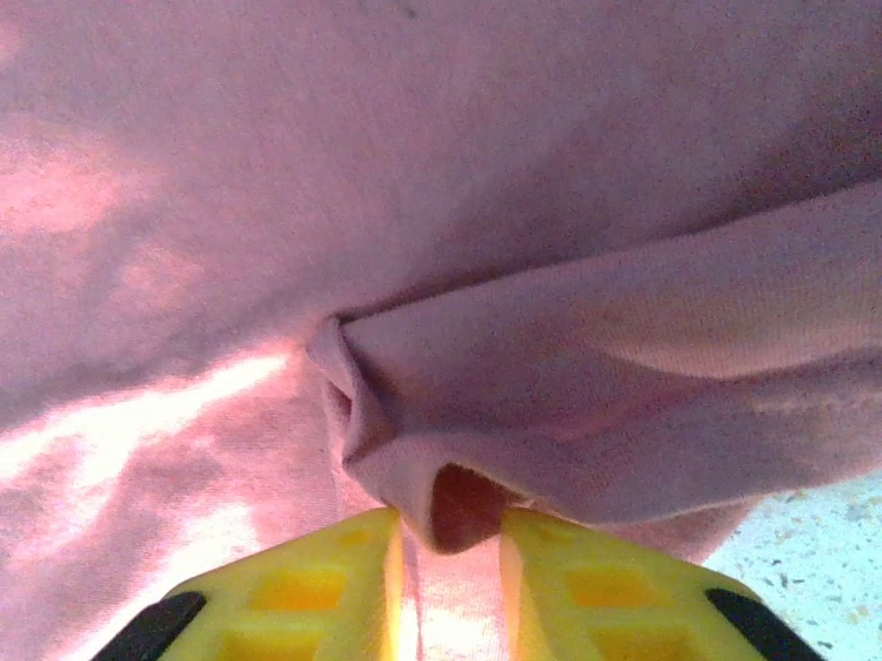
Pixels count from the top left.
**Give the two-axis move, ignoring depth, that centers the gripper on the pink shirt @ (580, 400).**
2.3 centimetres right, 1.9 centimetres up

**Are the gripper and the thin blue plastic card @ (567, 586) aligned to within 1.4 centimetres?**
I don't see any thin blue plastic card in this image.

